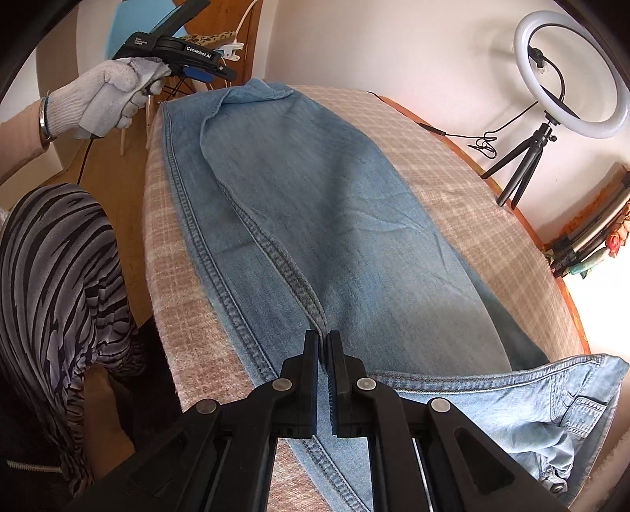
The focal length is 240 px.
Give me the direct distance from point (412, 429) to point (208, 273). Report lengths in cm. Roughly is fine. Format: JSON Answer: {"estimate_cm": 16}
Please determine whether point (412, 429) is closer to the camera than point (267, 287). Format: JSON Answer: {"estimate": true}
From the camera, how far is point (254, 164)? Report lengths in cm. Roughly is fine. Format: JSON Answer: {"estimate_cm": 24}
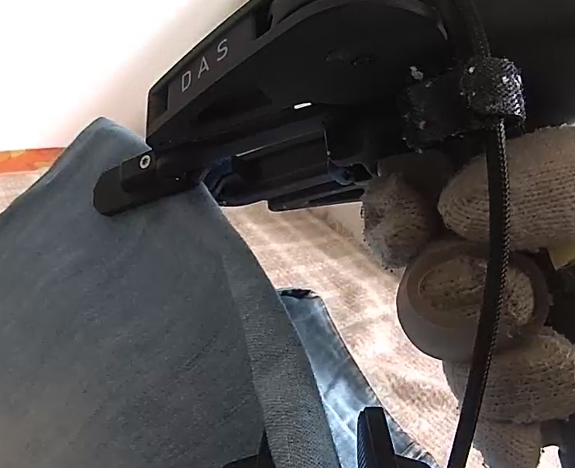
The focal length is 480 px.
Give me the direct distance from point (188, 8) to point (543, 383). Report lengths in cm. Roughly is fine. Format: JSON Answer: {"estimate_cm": 66}
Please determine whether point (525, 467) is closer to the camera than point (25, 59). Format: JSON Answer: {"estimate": true}
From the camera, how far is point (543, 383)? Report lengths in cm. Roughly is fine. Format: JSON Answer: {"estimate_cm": 9}
